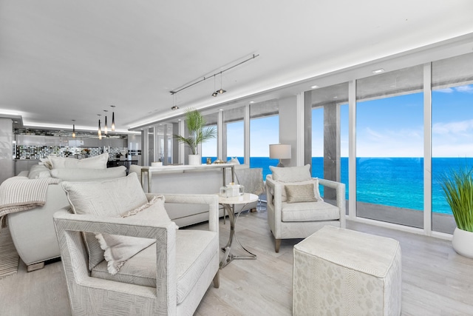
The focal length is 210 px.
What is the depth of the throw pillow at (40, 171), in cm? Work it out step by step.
Edge pixels: (27, 175), (50, 173)
Actual span ≈ 24.6 cm
Span in the image = √((50 - 27)² + (175 - 173)²) = 23 px
Distance from the camera = focal length · actual span / span in the image = 210 · 24.6 / 23 = 224.6 cm
